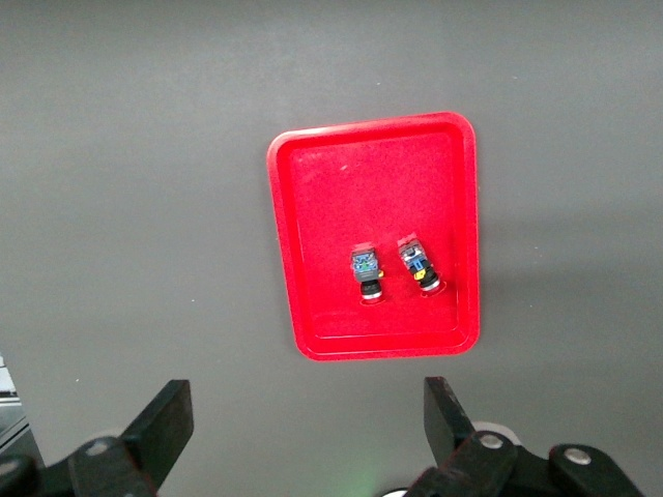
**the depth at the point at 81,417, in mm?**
Roughly 716 mm.

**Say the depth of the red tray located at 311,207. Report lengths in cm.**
The camera is 56.5 cm from the red tray located at 311,207.

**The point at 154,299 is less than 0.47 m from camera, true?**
no

